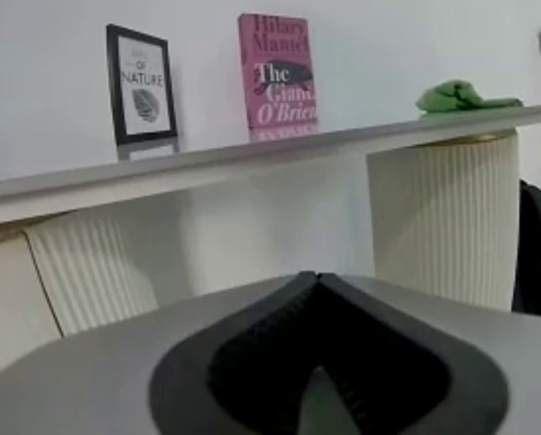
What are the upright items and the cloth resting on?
They are on a long, pale shelf or tabletop in front of a white wall.

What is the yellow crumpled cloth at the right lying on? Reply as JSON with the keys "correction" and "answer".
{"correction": "The crumpled cloth is green, not yellow.", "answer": "a pale shelf or tabletop"}

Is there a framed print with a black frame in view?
Yes, there is.

Can you tell how far the pink book at [277, 78] is from the camera? (in centimetres)
Looks like 56.5 cm.

In terms of depth, which comes first from the camera: the spot at pixel [125, 141] or the spot at pixel [166, 123]?
The spot at pixel [125, 141] is in front.

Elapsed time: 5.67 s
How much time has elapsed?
5.67 s

Please compute the straight-line distance between the spot at pixel [522, 109] and the spot at pixel [338, 246]. (in centimetres)
I'd say 63.9 cm.

what is distance of the spot at pixel [222, 10] to the camera
(in centimetres)
Looks like 60.6 cm.

